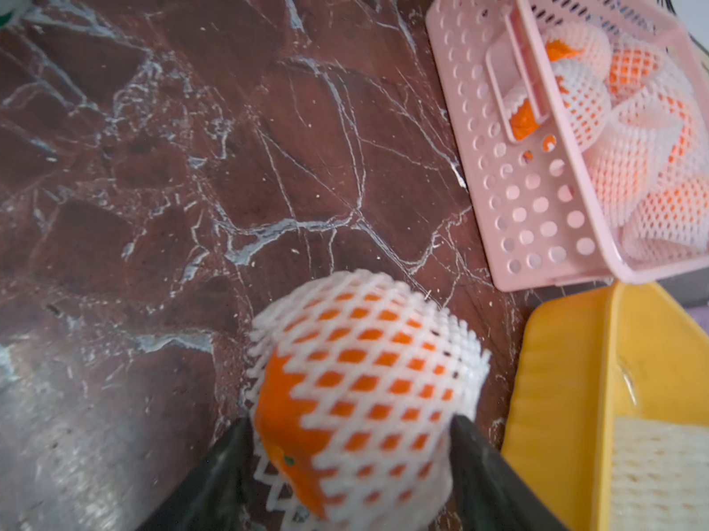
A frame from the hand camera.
| the yellow tray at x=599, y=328 forward offset from the fingertips along the tool axis | 7.3 cm. |
| side offset from the gripper to the yellow tray | Right 14.1 cm. |
